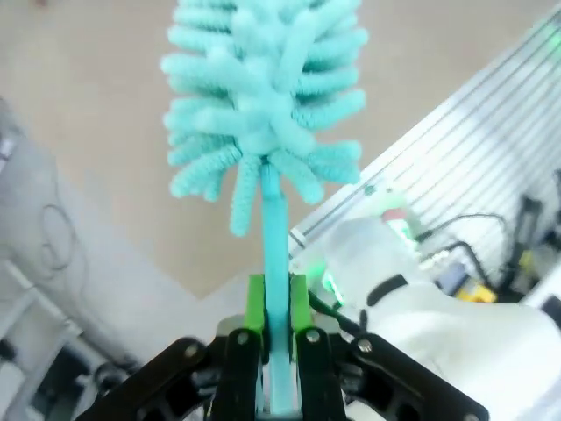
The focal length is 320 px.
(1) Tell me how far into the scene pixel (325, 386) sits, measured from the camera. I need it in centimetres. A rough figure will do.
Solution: 8
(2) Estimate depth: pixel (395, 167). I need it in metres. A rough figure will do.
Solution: 0.52
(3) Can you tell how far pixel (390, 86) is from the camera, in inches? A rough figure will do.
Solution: 13
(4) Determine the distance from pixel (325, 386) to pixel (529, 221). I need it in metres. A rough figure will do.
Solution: 0.71
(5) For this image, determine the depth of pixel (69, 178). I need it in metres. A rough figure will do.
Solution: 0.33
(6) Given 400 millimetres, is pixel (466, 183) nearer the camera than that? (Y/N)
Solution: N
